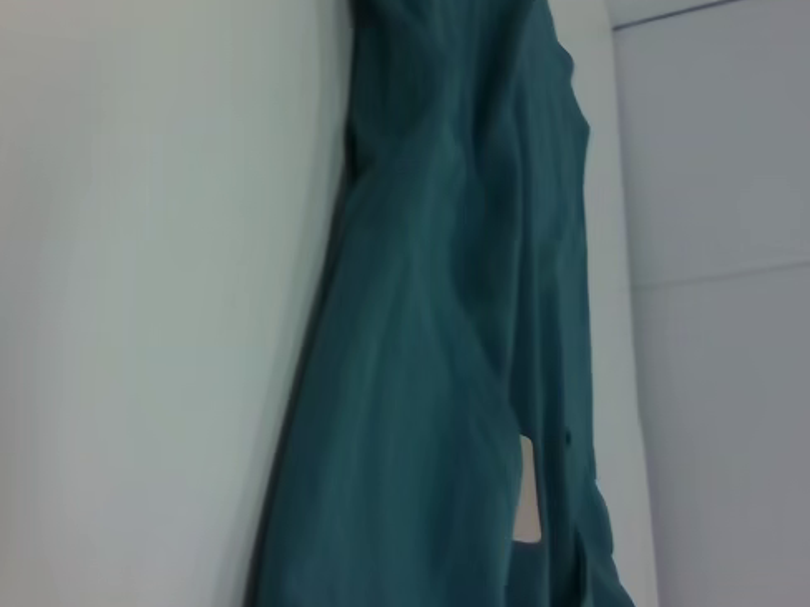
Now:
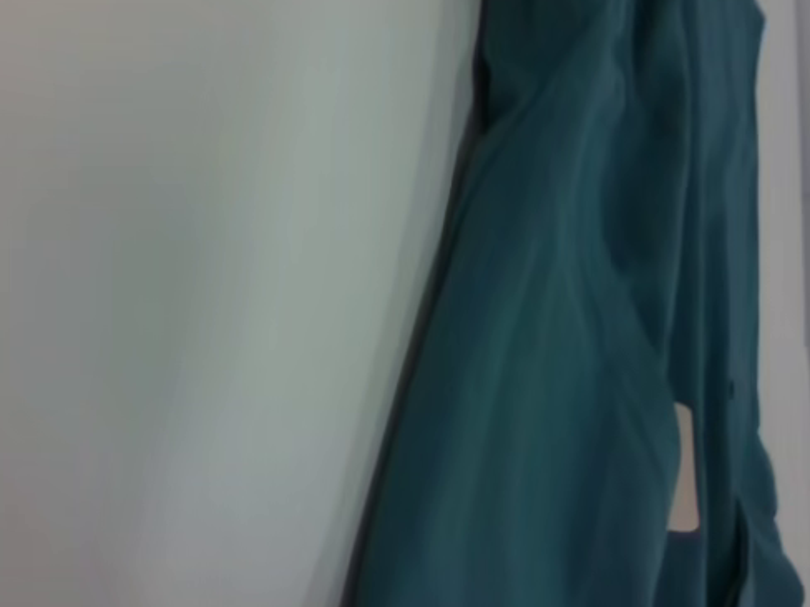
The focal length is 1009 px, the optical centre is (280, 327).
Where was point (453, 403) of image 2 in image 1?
[335, 389]
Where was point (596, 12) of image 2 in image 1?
[439, 93]
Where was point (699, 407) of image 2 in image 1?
[538, 441]
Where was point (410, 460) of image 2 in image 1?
[302, 430]
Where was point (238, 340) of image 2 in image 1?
[172, 310]
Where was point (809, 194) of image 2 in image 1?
[636, 287]
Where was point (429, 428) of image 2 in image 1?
[316, 407]
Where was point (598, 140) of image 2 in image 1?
[446, 205]
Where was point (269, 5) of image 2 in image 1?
[191, 64]
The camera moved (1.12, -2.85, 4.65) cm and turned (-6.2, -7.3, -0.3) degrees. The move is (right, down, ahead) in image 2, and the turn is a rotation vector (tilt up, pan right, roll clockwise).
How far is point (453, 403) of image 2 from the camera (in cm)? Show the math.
Same point in image 1: (335, 389)
Lens distortion: small
With the camera's turn undone = (335, 389) rotated by (6.2, 7.3, 0.3) degrees = (466, 280)
Parallax in y = 280 - 403 = -123 px
Pixels from centre = 280 - 327 = -47 px
Depth = (focal length * move down - pixels from centre * move ahead) / parallax = (1009 * (-2.85) - (-47) * 4.65) / (-123) = (-2875.65 - (-218.55)) / (-123) = -2657.1 / (-123) = 21.6 cm
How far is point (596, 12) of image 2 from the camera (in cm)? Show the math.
Same point in image 1: (439, 93)
Lens distortion: small
With the camera's turn undone = (439, 93) rotated by (6.2, 7.3, 0.3) degrees = (583, -33)
Parallax in y = -33 - 12 = -45 px
Pixels from centre = -33 - 327 = -360 px
Depth = (focal length * move down - pixels from centre * move ahead) / parallax = (1009 * (-2.85) - (-360) * 4.65) / (-45) = (-2875.65 - (-1674)) / (-45) = -1201.65 / (-45) = 26.7 cm
